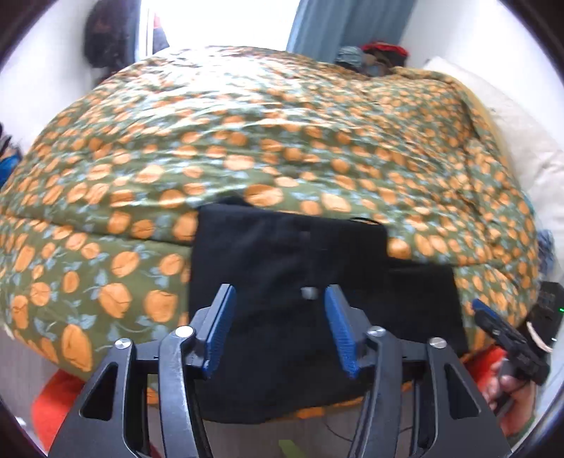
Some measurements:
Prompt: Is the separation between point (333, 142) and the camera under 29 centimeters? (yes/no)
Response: No

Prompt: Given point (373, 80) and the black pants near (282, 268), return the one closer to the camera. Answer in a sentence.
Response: That's the black pants near (282, 268).

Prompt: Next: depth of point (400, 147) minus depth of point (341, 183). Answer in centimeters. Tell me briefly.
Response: Estimated 18.1 centimeters.

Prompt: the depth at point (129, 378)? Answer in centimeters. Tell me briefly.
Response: Around 4.8 centimeters.

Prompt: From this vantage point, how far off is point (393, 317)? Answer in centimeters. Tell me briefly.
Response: Roughly 24.2 centimeters from the viewpoint.

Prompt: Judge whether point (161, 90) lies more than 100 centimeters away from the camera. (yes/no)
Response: No

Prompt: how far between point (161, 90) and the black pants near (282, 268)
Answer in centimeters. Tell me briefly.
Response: Roughly 69.5 centimeters.

